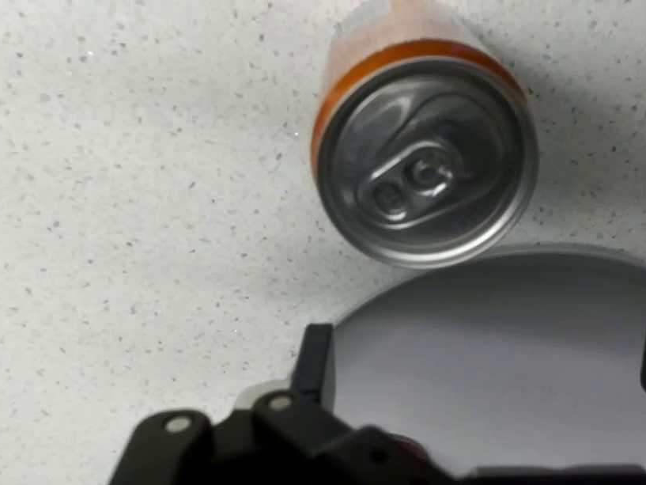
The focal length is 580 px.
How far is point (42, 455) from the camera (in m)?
0.33
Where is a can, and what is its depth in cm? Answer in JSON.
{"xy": [423, 133], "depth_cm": 13.5}
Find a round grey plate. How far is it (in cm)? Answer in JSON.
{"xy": [489, 353], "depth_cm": 30.1}
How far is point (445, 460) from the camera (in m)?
0.34
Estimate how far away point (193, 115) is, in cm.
23.3
